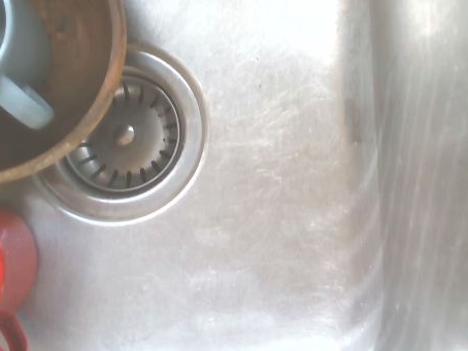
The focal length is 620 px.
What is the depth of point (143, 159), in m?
0.421
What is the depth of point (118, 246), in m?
0.415
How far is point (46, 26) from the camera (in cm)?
39.7
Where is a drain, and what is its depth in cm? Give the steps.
Location: (130, 151)
Endpoints: (101, 189), (166, 95)
Span in pixels = √((166 − 101)² + (189 − 95)²) = 114 px
Physical span ≈ 7.6 cm
Depth = focal length × physical span / span in pixels = 620 × 7.6 / 114 = 41.3 cm
